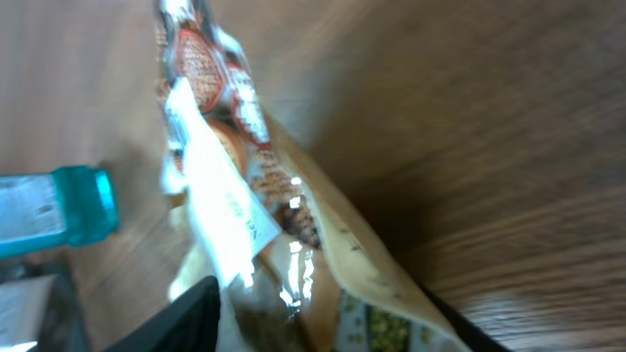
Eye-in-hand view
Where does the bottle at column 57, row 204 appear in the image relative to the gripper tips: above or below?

In the image, the bottle at column 57, row 204 is above the gripper tips.

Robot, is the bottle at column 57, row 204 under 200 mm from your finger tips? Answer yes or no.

No

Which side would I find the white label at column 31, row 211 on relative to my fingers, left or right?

Hmm, left.

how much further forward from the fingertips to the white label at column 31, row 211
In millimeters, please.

About 142 mm, forward only.

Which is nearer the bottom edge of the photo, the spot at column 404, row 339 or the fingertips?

The spot at column 404, row 339 is nearer the bottom of the photo than the fingertips.

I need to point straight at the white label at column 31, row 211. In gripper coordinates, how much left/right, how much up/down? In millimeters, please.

Shift 223 mm left and 59 mm down.

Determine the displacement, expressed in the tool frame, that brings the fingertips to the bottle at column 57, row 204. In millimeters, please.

It's 213 mm left, 61 mm down and 156 mm forward in the gripper's frame.

